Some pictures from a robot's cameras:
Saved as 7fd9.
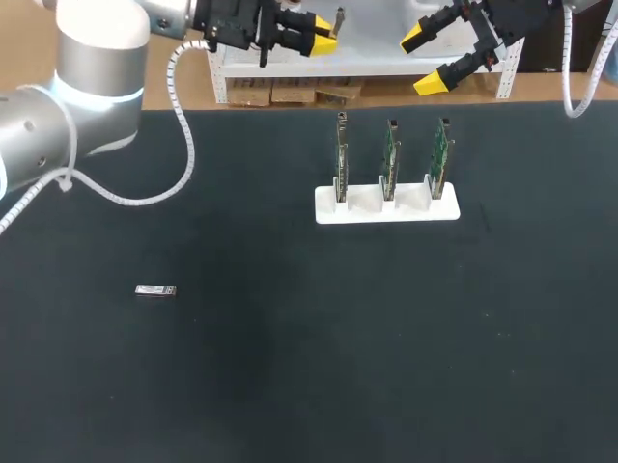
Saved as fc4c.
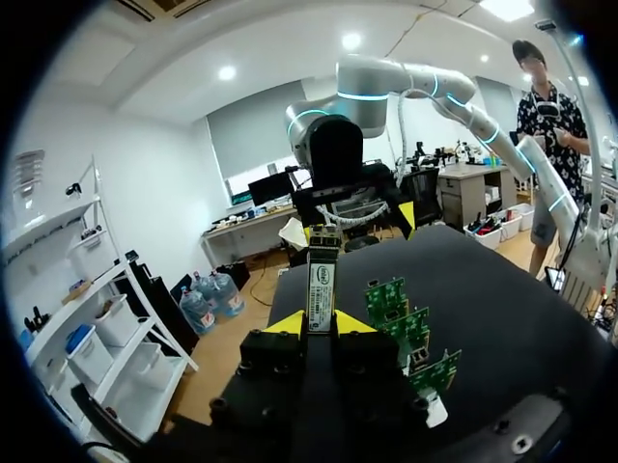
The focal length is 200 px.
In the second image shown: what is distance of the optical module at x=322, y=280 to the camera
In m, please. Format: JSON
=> {"result_m": 0.09}
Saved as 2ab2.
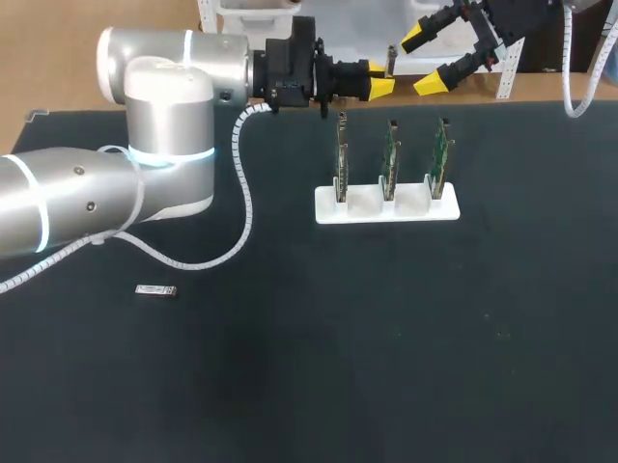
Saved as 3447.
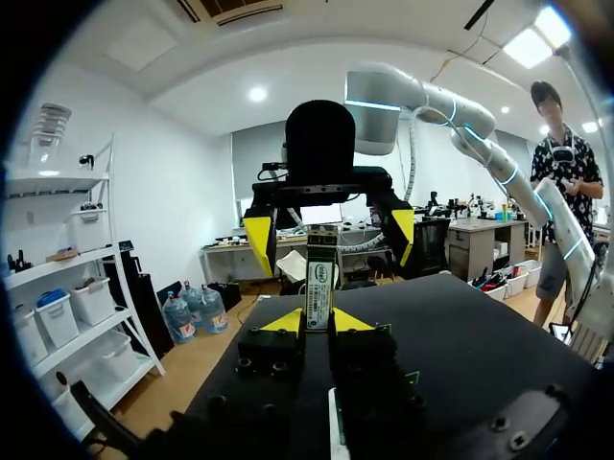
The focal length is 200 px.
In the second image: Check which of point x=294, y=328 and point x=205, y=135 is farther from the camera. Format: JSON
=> {"result": "point x=205, y=135"}
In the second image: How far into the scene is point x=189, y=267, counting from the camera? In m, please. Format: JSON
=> {"result_m": 2.13}
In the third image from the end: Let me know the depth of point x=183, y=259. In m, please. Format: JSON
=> {"result_m": 2.05}
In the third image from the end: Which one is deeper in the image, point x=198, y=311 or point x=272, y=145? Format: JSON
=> {"result": "point x=272, y=145"}
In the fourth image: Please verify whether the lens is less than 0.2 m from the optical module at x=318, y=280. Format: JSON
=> {"result": true}
